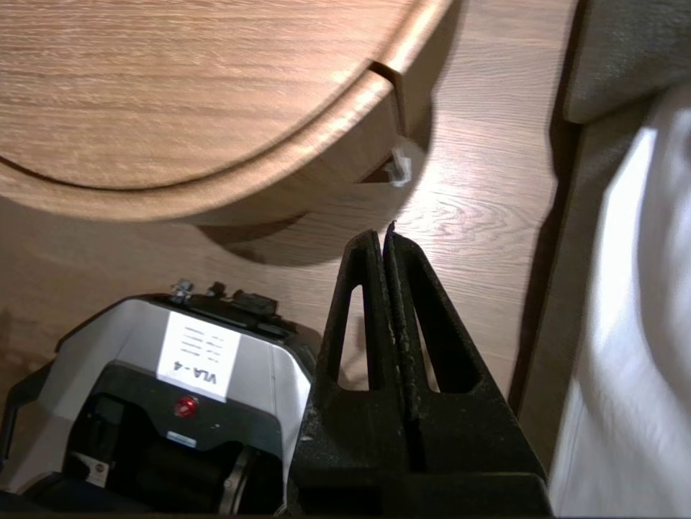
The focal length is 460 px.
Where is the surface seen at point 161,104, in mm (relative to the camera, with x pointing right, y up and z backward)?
(-101, 85, -250)

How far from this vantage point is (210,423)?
0.61 metres

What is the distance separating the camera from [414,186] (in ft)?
2.61

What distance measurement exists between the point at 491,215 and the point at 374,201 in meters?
0.20

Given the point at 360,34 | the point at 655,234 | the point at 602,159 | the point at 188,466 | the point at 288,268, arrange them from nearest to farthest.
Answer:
the point at 360,34 → the point at 655,234 → the point at 602,159 → the point at 188,466 → the point at 288,268

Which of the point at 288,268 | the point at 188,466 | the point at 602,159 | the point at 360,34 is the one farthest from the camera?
the point at 288,268

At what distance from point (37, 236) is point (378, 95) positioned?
986 mm

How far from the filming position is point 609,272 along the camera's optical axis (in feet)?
1.38

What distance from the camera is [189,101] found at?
9.70 inches

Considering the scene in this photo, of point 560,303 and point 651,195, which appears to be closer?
point 651,195

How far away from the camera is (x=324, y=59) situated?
0.758 ft

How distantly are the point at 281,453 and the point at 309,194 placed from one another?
1.401 feet

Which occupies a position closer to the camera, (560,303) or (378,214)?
(560,303)

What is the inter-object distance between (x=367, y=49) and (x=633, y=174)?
12.89 inches

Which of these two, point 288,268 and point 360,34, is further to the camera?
point 288,268

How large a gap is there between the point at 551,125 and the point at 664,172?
0.40 m

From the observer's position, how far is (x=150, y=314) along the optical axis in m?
0.61

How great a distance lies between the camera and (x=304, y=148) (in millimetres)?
231

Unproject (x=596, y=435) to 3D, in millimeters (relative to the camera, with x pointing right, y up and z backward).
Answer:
(210, -148, -391)

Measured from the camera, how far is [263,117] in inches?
9.39

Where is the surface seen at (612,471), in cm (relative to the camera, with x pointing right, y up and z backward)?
(20.2, -16.0, -35.3)

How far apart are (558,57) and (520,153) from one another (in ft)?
0.54

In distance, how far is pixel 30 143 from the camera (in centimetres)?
26.8
